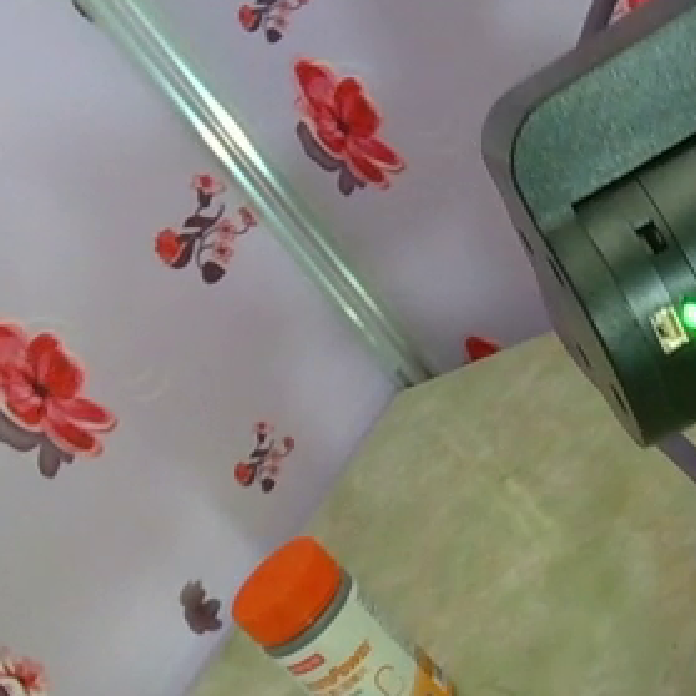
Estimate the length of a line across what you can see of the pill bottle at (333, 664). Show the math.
Actual size ~ 4.7 cm
Edges: (308, 692), (378, 617)
Apparent size = sqrt((378 - 308)**2 + (692 - 617)**2) = 103 px
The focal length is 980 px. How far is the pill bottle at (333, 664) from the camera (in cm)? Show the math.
Depth = focal length * actual size / apparent size = 980 * 4.7 / 103 = 44.7 cm
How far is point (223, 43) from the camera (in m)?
0.800
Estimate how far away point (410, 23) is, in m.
0.721
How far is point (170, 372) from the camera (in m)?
0.771
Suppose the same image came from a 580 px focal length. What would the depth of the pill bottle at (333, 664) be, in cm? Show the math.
Depth = focal length * actual size / apparent size = 580 * 4.7 / 103 = 26.5 cm
